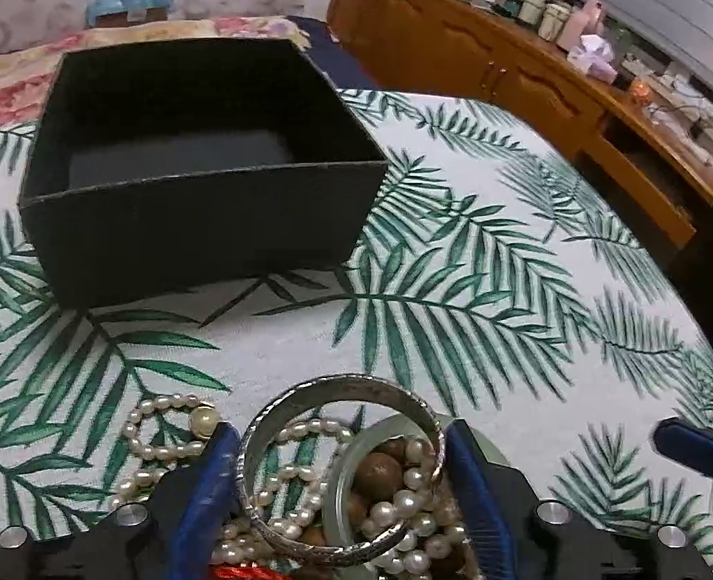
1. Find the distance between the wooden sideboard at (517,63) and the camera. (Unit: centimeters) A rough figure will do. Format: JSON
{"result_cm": 117}
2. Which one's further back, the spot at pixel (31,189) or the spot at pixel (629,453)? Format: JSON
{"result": "spot at pixel (629,453)"}
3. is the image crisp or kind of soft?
It's kind of soft, with fine detail smeared, especially in the background.
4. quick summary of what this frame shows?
A gripper holds a silvery patterned bangle over a pile of beaded jewellery, with an open container behind it on a leaf-print cloth and wooden cabinets in the background.
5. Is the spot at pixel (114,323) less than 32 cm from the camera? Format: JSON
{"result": true}
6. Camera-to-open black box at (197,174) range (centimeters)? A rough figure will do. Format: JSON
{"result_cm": 12}
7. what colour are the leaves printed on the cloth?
The printed leaves are green.
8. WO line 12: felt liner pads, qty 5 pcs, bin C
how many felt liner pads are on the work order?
The work order lists 5 pcs of felt liner pads.
